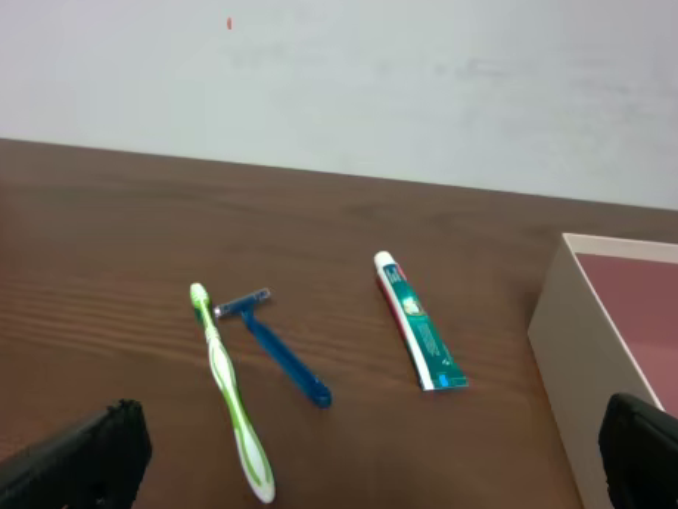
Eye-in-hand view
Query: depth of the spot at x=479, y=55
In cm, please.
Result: Approx. 52.2 cm.
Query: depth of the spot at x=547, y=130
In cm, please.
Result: Approx. 55.6 cm.
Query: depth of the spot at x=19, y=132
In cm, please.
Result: Approx. 65.0 cm.
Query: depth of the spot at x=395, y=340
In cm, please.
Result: Approx. 35.9 cm.
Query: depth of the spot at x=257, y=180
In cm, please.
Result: Approx. 58.7 cm.
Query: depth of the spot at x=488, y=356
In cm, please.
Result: Approx. 34.8 cm.
